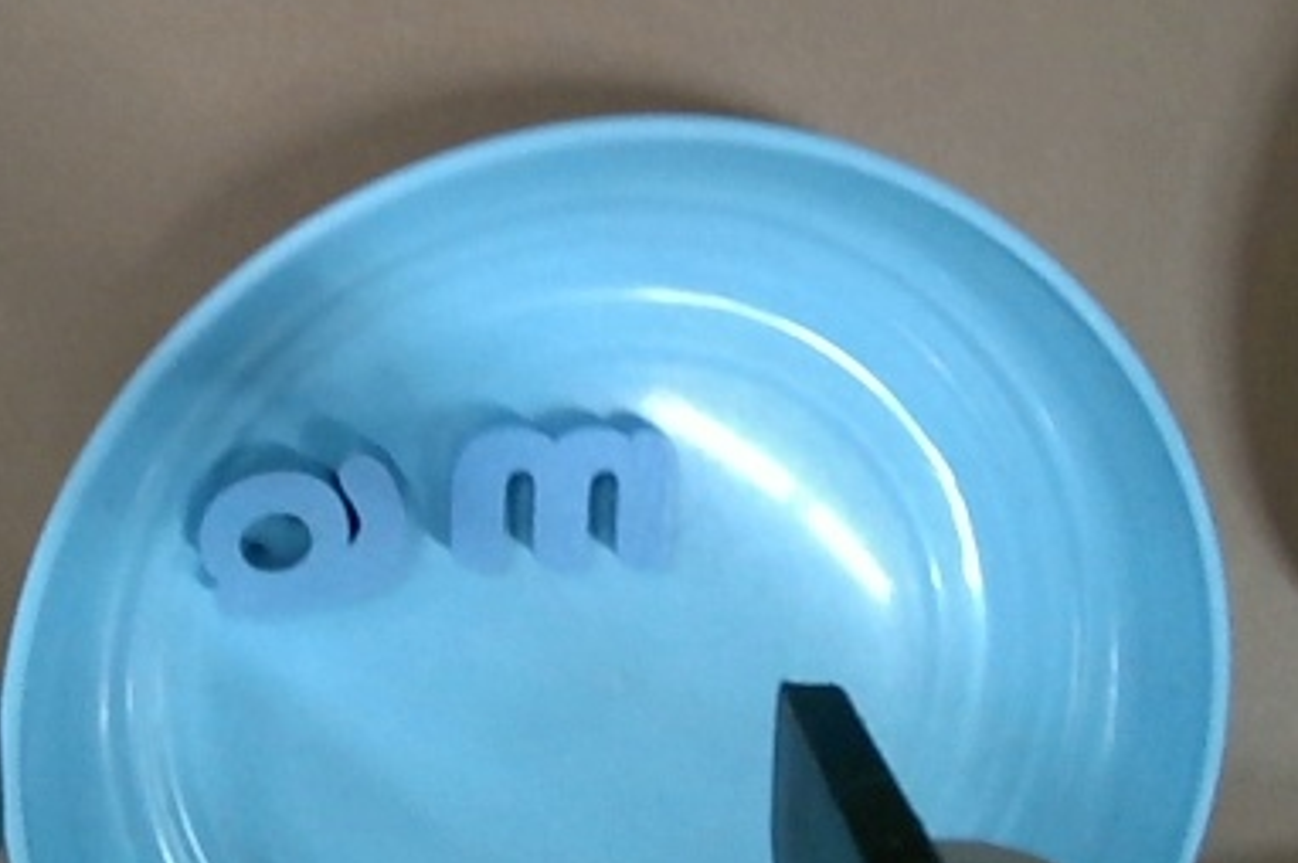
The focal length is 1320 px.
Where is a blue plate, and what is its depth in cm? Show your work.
Pixel: (436, 800)
Edges: (28, 582), (1221, 582)
Apparent size = 1221 - 28 = 1193 px
Actual size ~ 18.8 cm
Depth = focal length * actual size / apparent size = 1320 * 18.8 / 1193 = 20.8 cm
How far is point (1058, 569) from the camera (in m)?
0.224
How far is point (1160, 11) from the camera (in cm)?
22.7
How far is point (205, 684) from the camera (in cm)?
21.3
